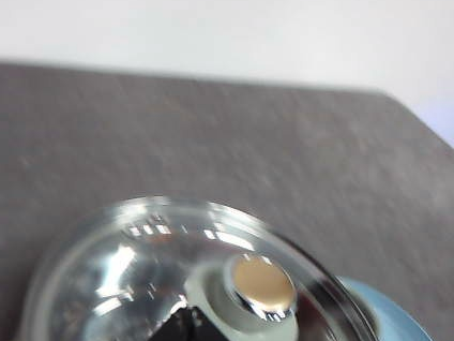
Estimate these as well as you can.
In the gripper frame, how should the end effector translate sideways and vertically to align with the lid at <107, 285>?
left: 5.7 cm, down: 9.0 cm
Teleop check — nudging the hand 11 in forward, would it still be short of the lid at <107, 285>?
no
